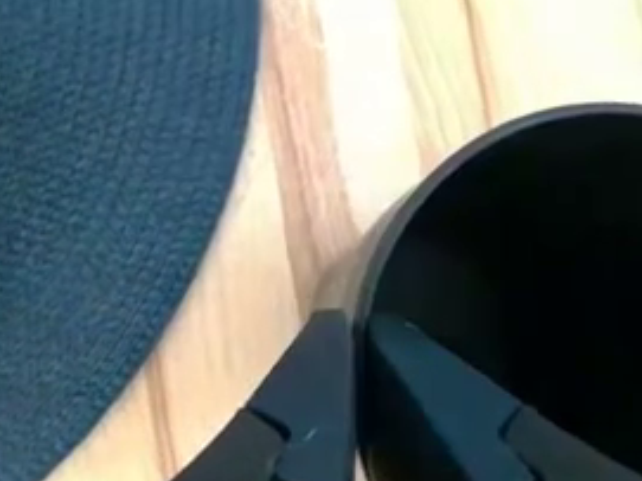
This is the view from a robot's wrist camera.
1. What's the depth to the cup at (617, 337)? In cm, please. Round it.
16 centimetres
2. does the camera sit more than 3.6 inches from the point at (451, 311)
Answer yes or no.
yes
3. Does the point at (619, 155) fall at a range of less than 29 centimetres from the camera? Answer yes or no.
yes
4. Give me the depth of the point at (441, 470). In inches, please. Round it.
3 inches
